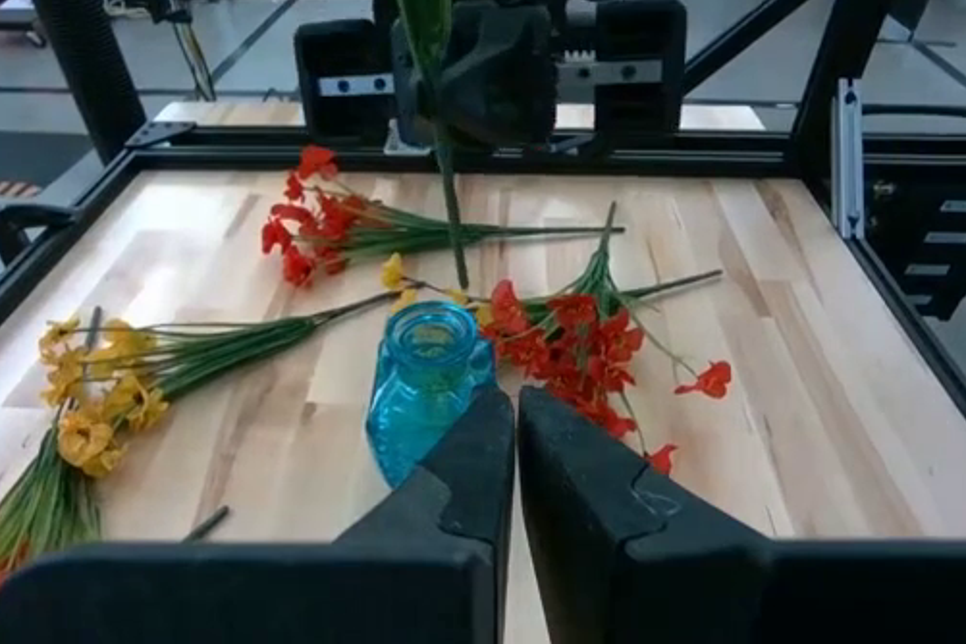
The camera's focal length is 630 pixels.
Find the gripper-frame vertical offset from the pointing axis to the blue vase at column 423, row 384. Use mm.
88 mm down
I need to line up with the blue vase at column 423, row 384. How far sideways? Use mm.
28 mm to the left
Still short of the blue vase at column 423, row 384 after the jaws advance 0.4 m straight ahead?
No
